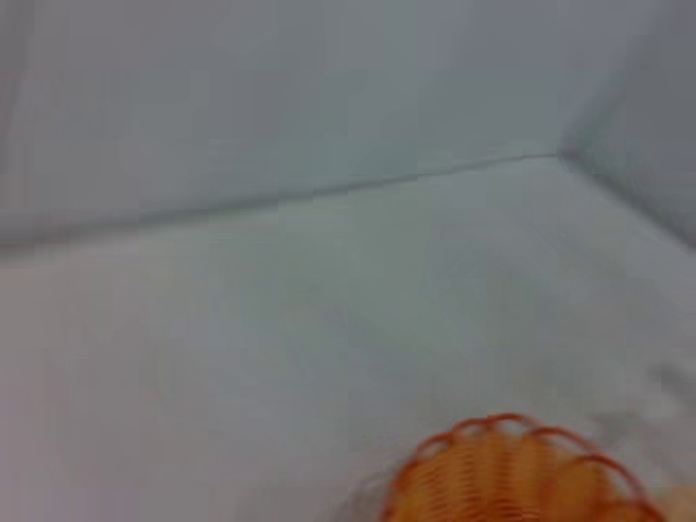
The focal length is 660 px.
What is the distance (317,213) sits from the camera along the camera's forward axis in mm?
576

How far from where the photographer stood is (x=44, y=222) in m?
0.415

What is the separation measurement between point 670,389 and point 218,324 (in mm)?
395

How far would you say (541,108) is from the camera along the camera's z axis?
789mm

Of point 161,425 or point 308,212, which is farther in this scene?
point 308,212

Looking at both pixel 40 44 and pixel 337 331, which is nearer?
pixel 40 44

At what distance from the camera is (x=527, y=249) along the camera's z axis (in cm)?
68.0

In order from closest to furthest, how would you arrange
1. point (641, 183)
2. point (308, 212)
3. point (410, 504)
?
1. point (410, 504)
2. point (308, 212)
3. point (641, 183)

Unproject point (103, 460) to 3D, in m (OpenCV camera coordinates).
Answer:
(-0.114, 0.095, 0.322)

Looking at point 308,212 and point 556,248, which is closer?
point 308,212

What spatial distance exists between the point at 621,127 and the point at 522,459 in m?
0.659

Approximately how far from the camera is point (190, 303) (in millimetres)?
427

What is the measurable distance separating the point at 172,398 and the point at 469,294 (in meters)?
0.290

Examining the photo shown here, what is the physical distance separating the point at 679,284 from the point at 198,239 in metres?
0.561

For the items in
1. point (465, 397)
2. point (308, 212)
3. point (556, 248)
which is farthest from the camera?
point (556, 248)

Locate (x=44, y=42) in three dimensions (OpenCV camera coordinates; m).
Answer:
(-0.149, -0.111, 0.336)

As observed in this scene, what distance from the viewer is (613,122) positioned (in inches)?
35.69

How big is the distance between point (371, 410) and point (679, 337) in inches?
15.49

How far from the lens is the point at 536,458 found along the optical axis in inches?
15.02

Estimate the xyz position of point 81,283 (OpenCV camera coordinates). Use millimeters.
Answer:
(-158, 12, 406)

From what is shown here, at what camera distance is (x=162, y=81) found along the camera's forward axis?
0.400 meters

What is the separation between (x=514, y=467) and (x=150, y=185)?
294 mm

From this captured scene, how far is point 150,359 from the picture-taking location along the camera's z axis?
380mm
